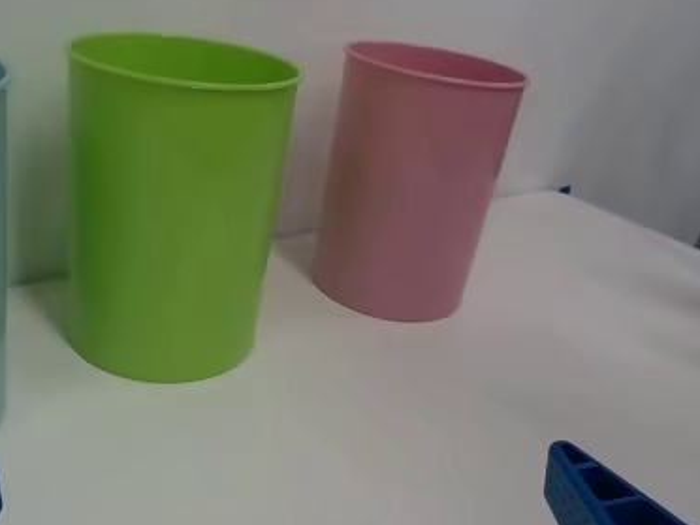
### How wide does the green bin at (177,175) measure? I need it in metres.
0.134 metres

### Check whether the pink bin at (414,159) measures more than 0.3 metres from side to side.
no

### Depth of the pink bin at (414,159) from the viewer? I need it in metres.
0.581 metres

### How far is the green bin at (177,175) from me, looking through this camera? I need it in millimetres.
447 millimetres

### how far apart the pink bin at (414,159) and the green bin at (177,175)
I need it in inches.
8.5 inches

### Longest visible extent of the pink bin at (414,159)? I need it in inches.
10.1 inches

